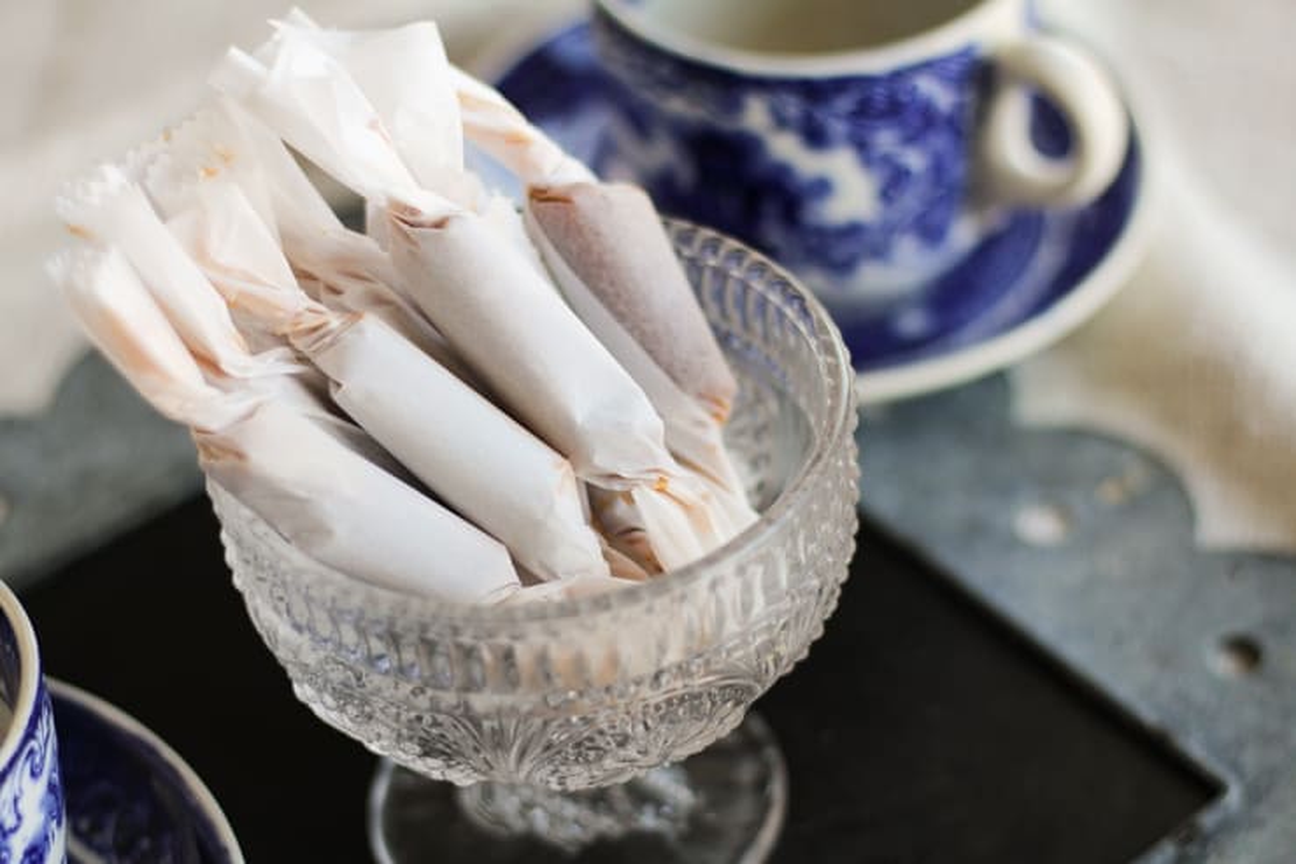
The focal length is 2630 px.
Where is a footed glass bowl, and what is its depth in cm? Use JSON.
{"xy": [609, 654], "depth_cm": 38.1}
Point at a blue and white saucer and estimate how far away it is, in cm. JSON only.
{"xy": [939, 316], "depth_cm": 56.2}
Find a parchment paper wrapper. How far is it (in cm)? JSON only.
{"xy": [481, 297], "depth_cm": 38.4}
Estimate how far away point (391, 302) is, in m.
0.40
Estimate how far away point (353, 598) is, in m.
0.38
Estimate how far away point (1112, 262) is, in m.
0.56
